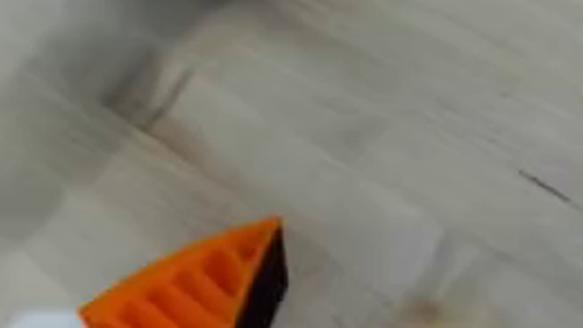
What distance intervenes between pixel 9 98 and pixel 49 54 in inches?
1.39

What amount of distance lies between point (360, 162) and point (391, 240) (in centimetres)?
4.8

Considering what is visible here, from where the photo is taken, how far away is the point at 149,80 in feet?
1.628

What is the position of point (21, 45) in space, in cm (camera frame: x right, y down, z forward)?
(-16.3, -7.3, 54.1)

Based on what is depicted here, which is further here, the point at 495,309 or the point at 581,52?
the point at 581,52

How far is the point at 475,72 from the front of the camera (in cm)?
42.8

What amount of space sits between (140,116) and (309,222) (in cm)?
12.7

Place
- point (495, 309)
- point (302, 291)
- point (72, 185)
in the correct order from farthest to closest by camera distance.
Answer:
point (72, 185)
point (302, 291)
point (495, 309)

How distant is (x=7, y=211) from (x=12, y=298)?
0.172ft

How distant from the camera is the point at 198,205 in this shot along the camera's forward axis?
1.468 ft

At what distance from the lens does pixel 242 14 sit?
49.7 centimetres

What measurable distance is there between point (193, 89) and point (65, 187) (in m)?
0.089

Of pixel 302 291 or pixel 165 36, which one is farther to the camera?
pixel 165 36

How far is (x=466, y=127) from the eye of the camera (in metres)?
0.416

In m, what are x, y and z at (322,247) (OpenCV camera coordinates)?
(0.016, 0.042, 0.413)

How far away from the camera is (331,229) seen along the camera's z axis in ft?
1.364

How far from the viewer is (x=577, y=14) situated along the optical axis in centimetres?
42.3

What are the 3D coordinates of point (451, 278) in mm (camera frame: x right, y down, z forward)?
(77, 55, 383)

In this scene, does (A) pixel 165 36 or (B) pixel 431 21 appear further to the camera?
(A) pixel 165 36

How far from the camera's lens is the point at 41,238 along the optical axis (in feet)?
1.543

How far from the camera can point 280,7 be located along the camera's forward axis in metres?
0.490

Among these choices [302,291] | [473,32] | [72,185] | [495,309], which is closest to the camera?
[495,309]

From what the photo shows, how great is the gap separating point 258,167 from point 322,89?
0.056m
